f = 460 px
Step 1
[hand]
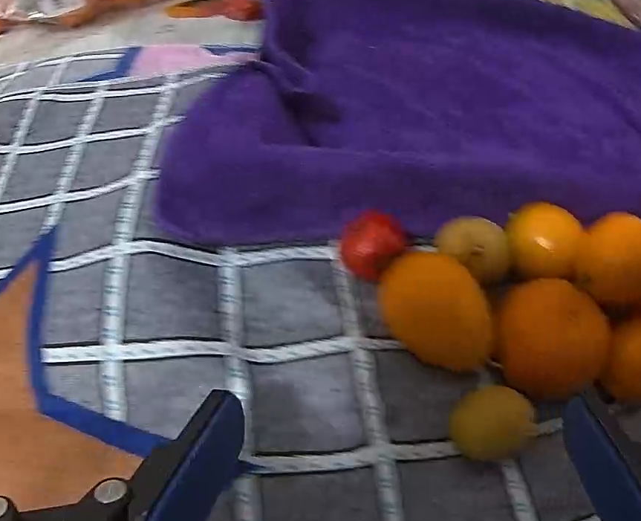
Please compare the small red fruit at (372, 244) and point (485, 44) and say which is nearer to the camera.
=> small red fruit at (372, 244)
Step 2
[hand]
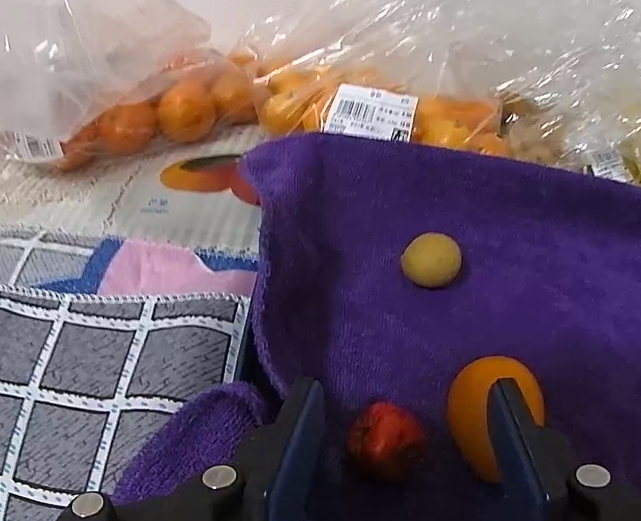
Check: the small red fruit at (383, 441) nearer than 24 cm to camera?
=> Yep
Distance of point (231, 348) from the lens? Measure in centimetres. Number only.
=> 17.1
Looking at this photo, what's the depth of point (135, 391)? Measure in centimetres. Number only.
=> 15.2
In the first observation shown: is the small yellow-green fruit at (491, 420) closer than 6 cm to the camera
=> Nope
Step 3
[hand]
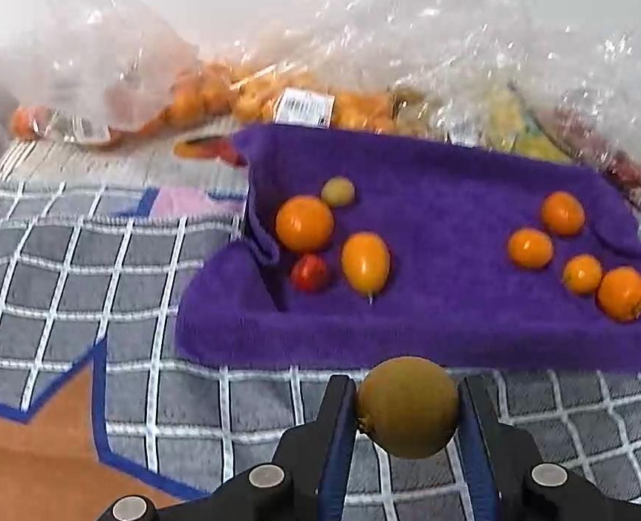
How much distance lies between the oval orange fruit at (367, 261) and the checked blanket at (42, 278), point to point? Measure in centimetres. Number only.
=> 23.1
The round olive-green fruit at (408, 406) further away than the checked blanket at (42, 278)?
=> Nope
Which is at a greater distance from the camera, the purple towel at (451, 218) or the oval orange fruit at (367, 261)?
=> purple towel
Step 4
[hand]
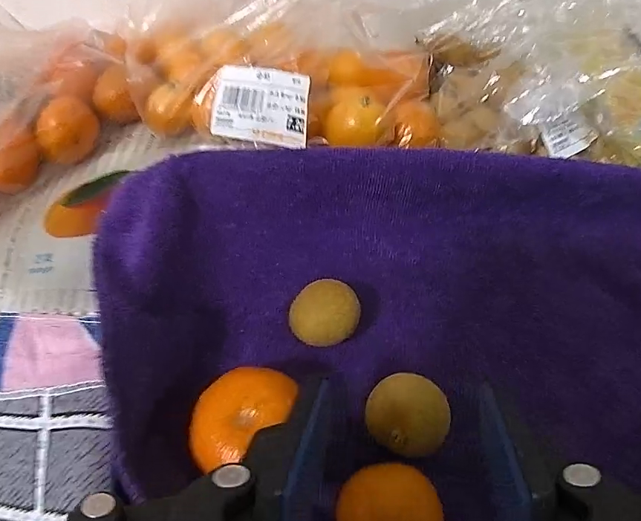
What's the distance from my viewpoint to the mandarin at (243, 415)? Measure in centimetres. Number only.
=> 12.7
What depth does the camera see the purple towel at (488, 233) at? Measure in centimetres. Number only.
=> 19.4
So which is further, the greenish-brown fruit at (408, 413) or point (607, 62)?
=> point (607, 62)
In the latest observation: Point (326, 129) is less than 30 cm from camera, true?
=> Yep
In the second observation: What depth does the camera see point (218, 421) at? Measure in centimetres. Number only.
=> 11.3
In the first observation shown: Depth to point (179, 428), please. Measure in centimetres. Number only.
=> 12.8
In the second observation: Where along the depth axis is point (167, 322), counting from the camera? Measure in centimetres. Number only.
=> 17.8
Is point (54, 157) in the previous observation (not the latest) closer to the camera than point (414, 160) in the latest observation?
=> Nope
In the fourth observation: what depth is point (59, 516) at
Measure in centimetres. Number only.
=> 13.0
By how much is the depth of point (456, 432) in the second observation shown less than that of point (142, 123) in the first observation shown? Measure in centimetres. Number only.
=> 7.6
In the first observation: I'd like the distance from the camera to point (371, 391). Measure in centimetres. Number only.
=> 13.8
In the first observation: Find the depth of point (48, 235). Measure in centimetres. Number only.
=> 16.9
